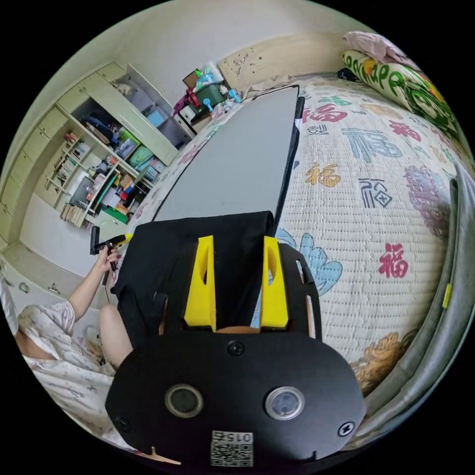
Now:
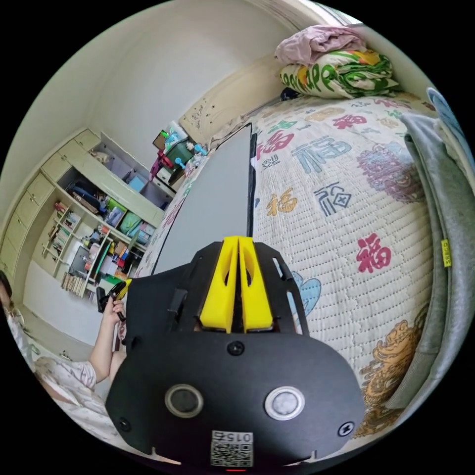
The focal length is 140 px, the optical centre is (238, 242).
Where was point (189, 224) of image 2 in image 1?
[210, 167]
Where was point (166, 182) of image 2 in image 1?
[188, 121]
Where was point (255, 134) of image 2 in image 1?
[302, 98]
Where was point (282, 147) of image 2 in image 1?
[332, 120]
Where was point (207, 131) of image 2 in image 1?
[246, 80]
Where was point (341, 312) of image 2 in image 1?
[351, 303]
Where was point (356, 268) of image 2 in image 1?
[377, 267]
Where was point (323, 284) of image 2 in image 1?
[344, 270]
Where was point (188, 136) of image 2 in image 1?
[224, 79]
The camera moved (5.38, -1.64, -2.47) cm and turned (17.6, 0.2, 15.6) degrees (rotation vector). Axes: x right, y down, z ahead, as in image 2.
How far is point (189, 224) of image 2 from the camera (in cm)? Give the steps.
Same point in image 1: (210, 167)
Lens distortion: too large to triangulate
Depth by eye ≈ 68.0 cm
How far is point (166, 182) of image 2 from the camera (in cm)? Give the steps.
Same point in image 1: (188, 121)
Lens distortion: too large to triangulate
Depth by eye ≈ 269.6 cm
